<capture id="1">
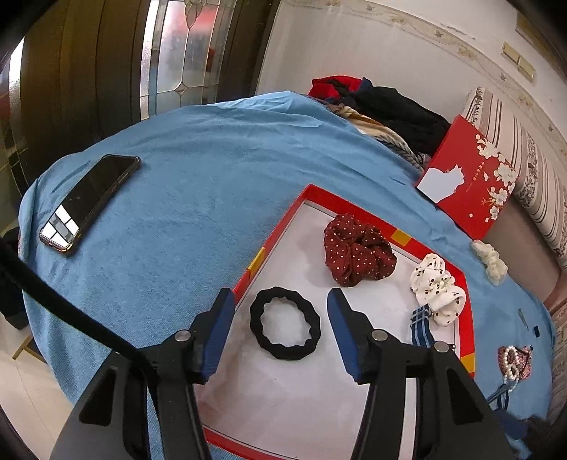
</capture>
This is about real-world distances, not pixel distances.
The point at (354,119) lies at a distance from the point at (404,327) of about 592 millimeters.
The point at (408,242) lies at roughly 250 millimeters from the camera.
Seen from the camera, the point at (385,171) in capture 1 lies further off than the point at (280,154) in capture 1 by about 89 millimeters.
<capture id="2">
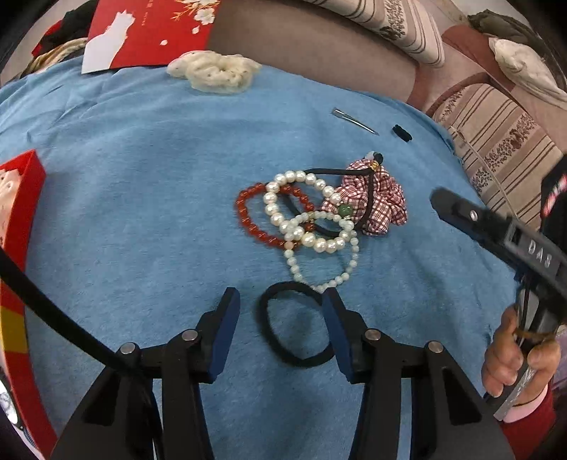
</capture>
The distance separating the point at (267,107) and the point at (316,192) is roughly 135 millimeters.
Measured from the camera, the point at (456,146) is 455 millimeters away.
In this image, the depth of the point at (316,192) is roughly 182 millimeters.
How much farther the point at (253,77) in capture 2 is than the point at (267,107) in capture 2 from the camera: 48 millimeters.
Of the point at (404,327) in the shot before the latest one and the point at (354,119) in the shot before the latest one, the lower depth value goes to the point at (404,327) in the shot before the latest one.
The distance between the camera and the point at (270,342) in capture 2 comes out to 116 millimeters.
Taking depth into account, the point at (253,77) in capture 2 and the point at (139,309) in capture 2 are 344 millimeters apart.
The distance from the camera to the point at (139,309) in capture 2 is 98 millimeters.
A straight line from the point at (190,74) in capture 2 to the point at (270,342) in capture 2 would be 291 millimeters long.
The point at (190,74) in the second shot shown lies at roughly 193 millimeters from the camera.
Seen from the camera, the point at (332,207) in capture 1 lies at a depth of 266 millimeters.
